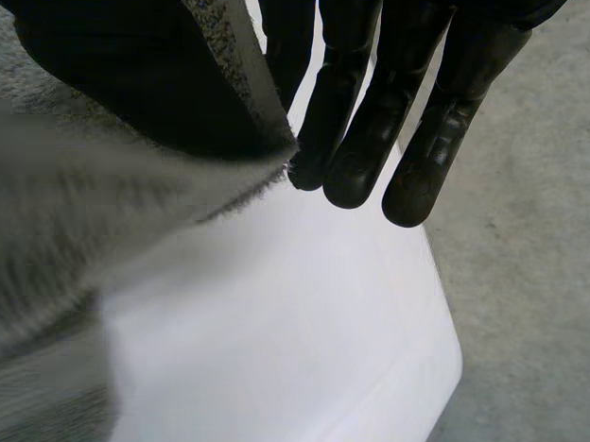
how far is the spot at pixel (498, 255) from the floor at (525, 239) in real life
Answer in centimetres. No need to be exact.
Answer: approx 5 cm
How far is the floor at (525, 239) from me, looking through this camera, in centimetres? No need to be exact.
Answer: It's 56 cm away.
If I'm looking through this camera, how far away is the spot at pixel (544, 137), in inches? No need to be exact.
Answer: 21 in, roughly.
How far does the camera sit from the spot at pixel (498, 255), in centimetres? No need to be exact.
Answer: Depth: 59 cm.
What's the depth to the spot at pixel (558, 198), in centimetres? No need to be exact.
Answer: It's roughly 53 cm from the lens.
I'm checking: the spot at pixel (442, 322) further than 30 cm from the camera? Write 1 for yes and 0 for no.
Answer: 1
